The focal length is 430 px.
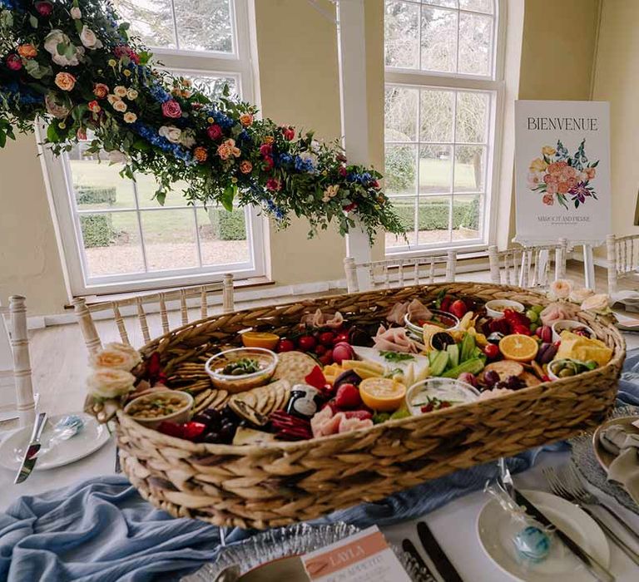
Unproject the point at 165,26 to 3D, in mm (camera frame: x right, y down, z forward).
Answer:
(-1105, -1898, 3105)

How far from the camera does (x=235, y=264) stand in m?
3.69

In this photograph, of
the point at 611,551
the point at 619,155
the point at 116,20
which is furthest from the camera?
the point at 619,155

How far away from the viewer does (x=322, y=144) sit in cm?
162

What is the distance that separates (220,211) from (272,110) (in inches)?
35.0

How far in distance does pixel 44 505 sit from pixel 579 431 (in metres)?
0.78

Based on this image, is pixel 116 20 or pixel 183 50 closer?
pixel 116 20

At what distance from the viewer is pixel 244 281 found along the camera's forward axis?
365 centimetres

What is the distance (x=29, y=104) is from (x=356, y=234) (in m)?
1.11

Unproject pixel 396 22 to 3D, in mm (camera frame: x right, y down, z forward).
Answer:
(644, -2251, 3627)

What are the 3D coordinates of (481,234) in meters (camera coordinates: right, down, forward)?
(1.66, -0.58, 4.45)

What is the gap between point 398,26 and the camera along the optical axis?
11.9 ft

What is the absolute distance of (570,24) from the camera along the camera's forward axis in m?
4.01

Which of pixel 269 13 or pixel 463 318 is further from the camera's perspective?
pixel 269 13

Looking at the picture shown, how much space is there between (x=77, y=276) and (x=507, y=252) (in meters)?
3.02

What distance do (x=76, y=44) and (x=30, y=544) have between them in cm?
114

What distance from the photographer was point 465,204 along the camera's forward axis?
14.1 ft

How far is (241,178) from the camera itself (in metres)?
1.49

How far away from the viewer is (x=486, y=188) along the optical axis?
433cm

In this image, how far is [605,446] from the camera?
2.13ft

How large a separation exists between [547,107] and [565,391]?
9.38ft

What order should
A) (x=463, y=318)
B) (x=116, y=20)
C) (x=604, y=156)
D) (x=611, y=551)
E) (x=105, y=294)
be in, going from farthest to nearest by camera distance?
1. (x=105, y=294)
2. (x=604, y=156)
3. (x=116, y=20)
4. (x=463, y=318)
5. (x=611, y=551)

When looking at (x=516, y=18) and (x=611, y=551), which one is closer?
(x=611, y=551)
